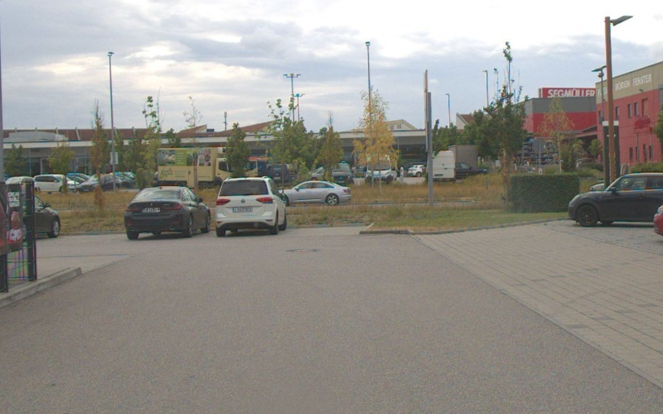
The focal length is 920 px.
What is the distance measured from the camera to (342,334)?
29.1 feet

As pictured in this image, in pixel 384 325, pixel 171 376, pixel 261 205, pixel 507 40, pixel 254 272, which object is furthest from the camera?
pixel 507 40

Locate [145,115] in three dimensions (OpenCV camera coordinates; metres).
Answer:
(-7.07, -3.36, 35.88)

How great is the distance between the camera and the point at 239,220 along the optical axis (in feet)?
87.3

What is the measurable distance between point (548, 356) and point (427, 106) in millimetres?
34552

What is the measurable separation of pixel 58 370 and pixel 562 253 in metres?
12.1

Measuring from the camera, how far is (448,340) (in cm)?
846

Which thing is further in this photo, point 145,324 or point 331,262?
point 331,262

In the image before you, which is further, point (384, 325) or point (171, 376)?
point (384, 325)

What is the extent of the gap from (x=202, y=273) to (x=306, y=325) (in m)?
5.41

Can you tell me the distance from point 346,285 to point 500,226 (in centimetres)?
1407

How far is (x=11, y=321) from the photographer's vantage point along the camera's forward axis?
9889 mm

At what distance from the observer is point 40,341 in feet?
28.5

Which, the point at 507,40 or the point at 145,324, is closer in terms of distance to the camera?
the point at 145,324

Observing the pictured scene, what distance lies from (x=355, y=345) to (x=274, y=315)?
2009 mm

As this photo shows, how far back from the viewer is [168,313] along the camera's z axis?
10312 millimetres

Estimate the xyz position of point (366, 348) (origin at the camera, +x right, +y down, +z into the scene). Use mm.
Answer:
(314, 1187, 8179)

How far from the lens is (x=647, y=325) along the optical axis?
30.0 feet

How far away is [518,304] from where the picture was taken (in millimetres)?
10844

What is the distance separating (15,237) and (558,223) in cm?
1816

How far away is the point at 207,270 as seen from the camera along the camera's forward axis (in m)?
15.1

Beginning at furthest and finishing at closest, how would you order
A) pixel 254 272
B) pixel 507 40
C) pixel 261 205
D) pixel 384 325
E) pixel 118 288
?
pixel 507 40 > pixel 261 205 > pixel 254 272 > pixel 118 288 > pixel 384 325

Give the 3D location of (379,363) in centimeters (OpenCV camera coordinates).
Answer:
(40, 122, 759)
